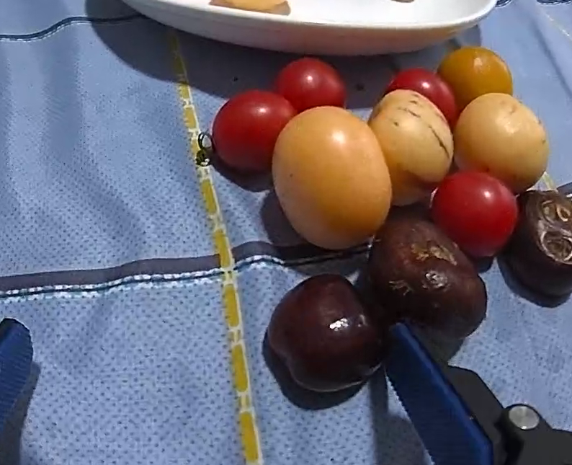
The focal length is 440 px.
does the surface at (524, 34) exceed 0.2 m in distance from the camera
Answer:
Yes.
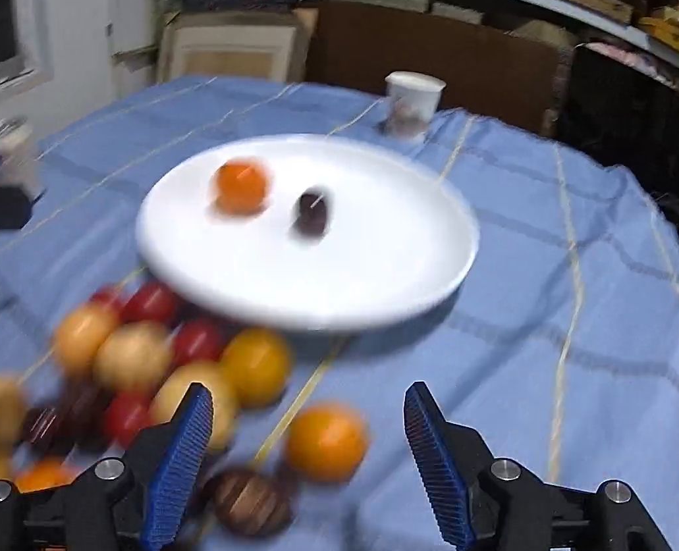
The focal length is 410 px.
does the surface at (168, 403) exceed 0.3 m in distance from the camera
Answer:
No.
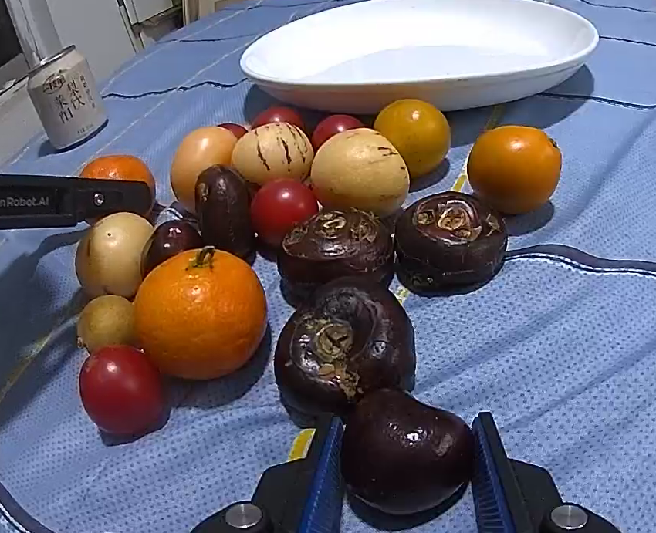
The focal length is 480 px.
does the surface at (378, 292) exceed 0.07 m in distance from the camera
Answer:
Yes.
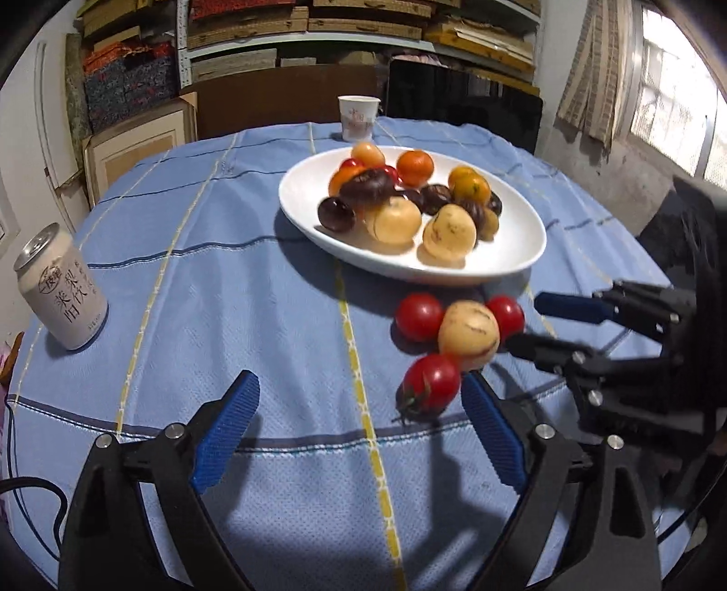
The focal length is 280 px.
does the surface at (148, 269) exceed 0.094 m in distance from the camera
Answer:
Yes.
